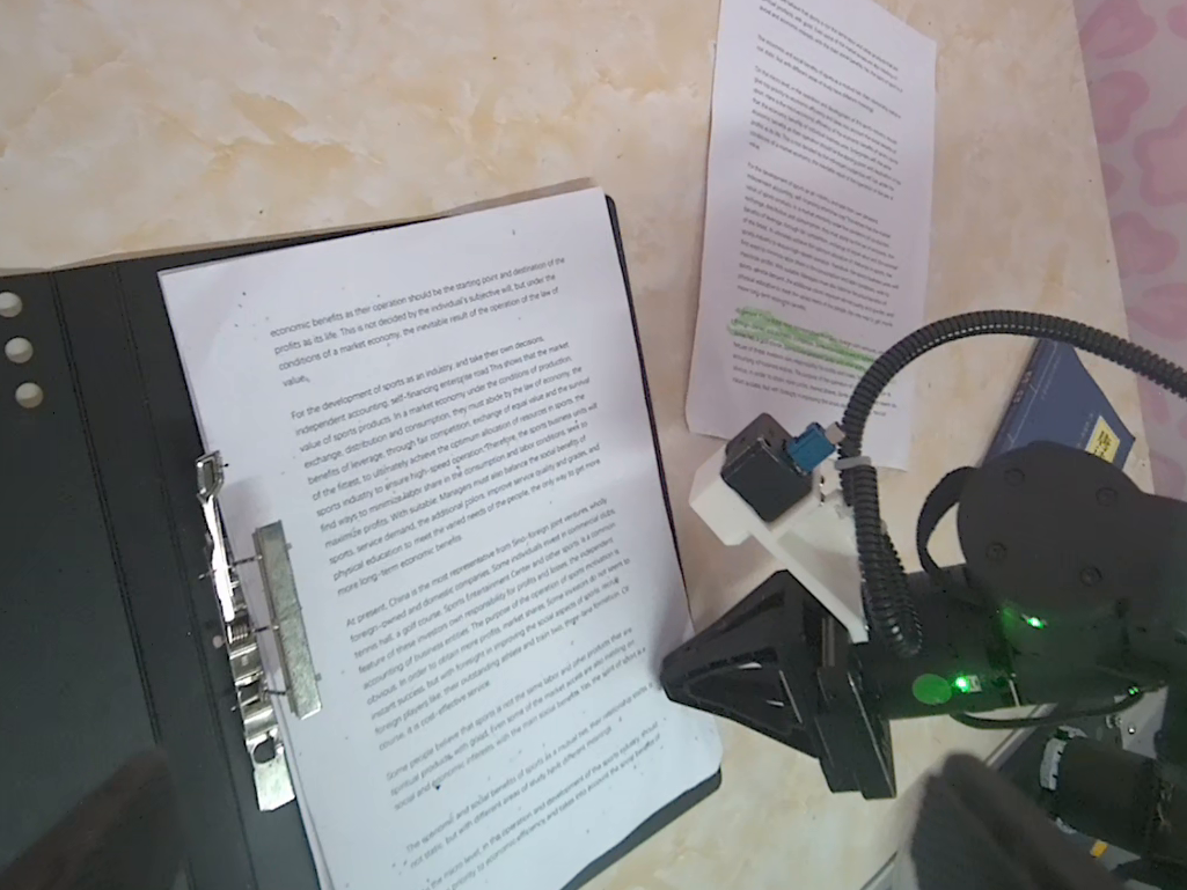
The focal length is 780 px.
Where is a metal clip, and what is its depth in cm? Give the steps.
Position in the image: (264, 738)
Edges: (202, 456), (277, 807)
Size in pixels = √((277 − 202)² + (807 − 456)²) = 359 px
Actual size ≈ 13.3 cm
Depth = focal length × actual size ÷ size in pixels = 780 × 13.3 ÷ 359 = 28.9 cm
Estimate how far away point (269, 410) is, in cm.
31.1
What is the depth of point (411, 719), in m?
0.336
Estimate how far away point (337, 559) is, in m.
0.322
